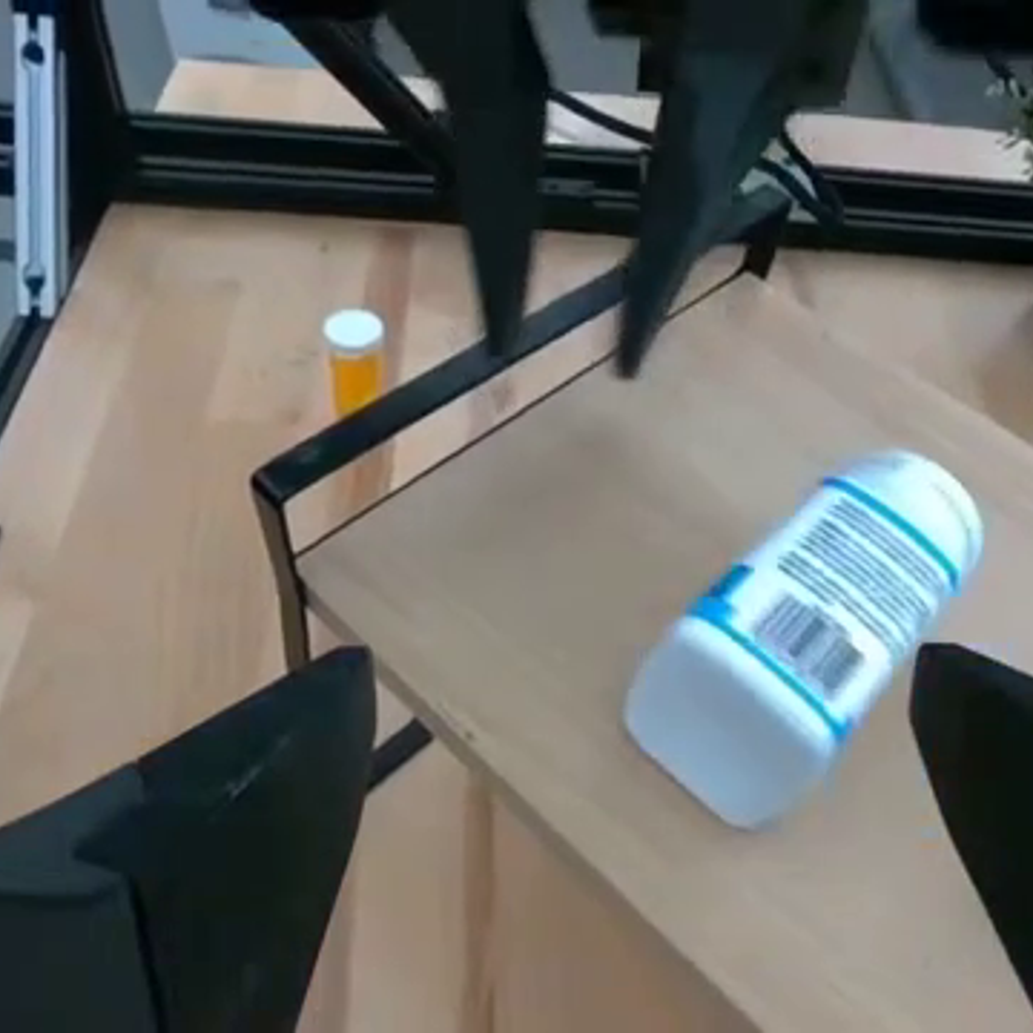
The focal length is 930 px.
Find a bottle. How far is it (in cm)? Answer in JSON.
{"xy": [761, 678], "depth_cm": 16.9}
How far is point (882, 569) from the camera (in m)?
0.182
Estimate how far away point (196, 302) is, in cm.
50.4
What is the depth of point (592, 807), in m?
0.195
